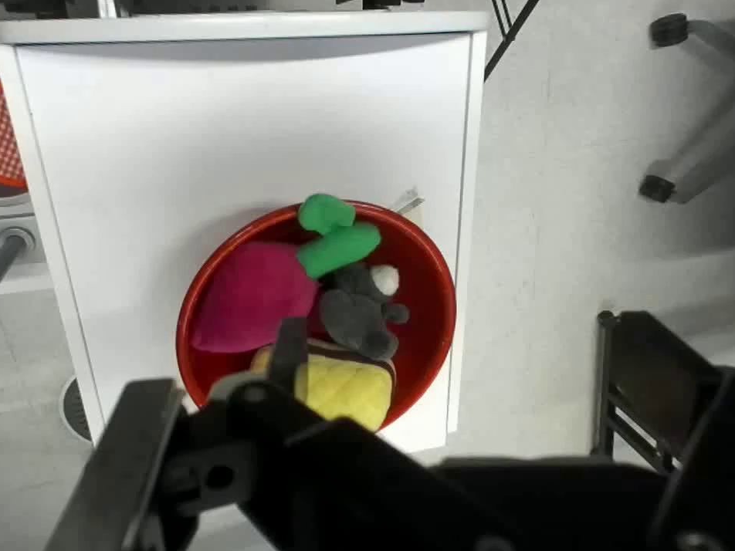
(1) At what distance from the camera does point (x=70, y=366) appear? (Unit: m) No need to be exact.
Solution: ~1.16 m
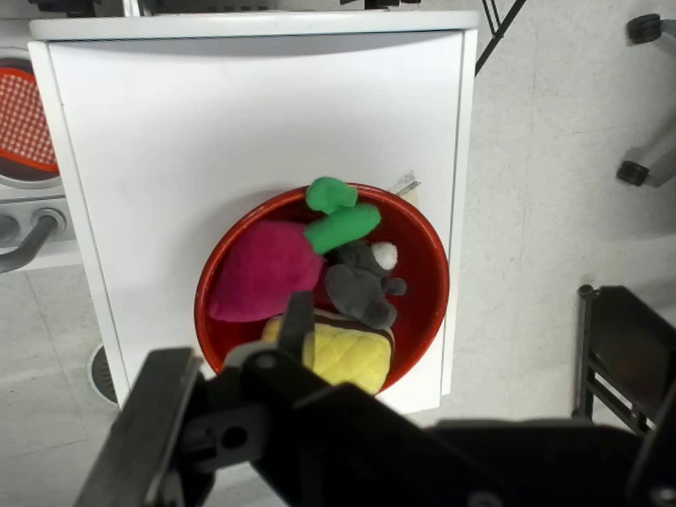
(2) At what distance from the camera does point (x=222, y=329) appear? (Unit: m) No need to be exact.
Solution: ~0.32 m
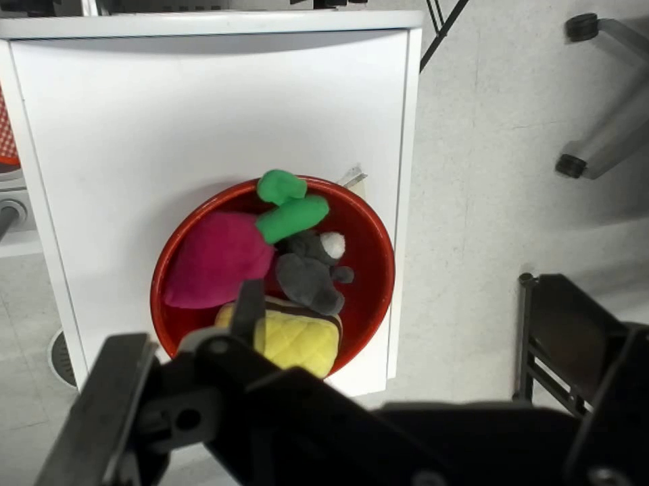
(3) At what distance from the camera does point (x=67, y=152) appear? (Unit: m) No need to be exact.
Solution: ~0.29 m
